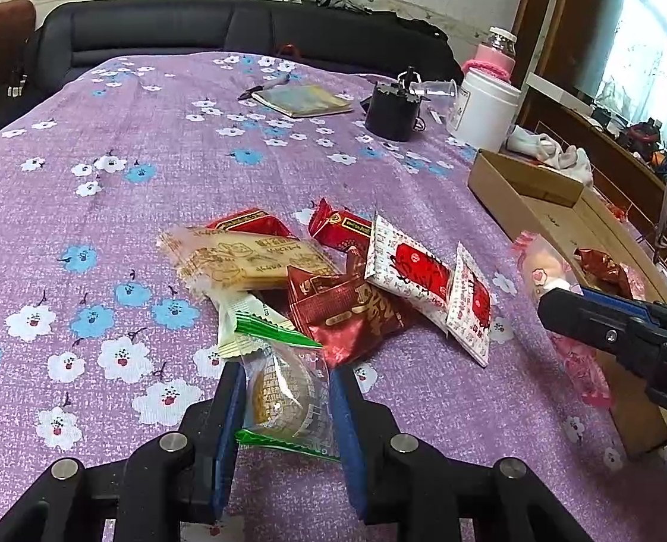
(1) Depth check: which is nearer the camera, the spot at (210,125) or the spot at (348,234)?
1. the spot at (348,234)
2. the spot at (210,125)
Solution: 1
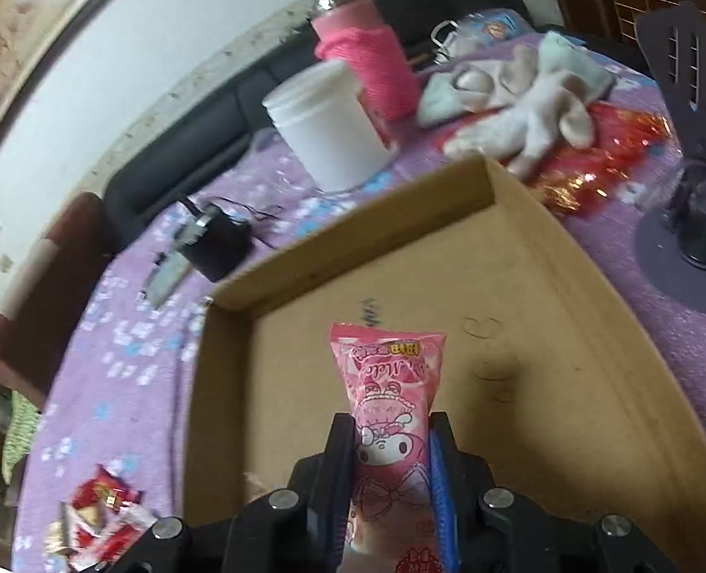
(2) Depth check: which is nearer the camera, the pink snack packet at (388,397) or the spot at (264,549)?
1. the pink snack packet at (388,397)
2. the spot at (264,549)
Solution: 2
